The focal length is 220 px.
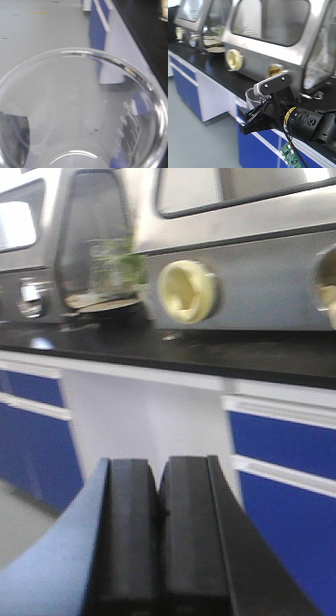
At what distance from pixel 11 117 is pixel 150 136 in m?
0.064

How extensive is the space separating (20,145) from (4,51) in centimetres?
210.8

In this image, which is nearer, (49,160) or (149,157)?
(149,157)

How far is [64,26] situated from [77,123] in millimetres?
2573

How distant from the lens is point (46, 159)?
12.6 centimetres

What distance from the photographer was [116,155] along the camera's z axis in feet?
0.398

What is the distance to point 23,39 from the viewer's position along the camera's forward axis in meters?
2.257

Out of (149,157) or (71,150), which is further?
(71,150)

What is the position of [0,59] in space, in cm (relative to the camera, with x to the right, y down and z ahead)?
(-74.8, -22.3, 195.5)

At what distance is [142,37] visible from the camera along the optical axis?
84.3 centimetres

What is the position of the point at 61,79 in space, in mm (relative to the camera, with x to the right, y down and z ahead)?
(-14, -3, 132)

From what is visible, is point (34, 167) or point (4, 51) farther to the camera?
point (4, 51)

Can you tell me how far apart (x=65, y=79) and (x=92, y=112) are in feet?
0.086

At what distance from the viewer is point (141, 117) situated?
108mm

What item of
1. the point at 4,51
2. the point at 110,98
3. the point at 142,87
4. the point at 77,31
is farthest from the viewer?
the point at 77,31

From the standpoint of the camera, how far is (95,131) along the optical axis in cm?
13.3

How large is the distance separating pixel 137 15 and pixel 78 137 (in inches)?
37.88

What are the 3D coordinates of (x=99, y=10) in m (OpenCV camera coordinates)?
(0.116, -0.561, 1.653)

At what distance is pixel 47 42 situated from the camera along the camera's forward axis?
7.415 feet

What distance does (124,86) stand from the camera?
126 mm

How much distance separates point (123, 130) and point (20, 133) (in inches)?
2.06

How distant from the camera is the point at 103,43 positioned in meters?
1.528

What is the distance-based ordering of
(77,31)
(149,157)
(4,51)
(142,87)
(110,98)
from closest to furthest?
(149,157)
(142,87)
(110,98)
(4,51)
(77,31)
